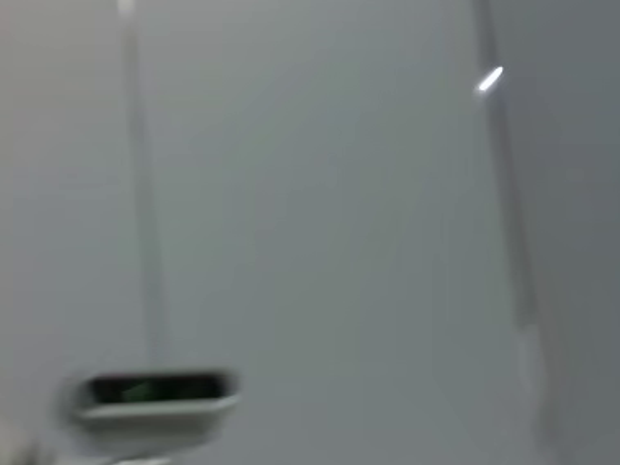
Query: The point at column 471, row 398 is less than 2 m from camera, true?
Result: yes
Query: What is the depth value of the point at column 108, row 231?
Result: 0.905 m
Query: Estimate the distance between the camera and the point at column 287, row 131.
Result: 0.982 m
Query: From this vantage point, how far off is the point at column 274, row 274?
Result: 0.949 m
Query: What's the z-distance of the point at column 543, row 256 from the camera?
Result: 1.005 m
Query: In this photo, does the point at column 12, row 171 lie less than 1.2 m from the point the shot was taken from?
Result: yes
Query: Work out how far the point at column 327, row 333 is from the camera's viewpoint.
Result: 0.956 m
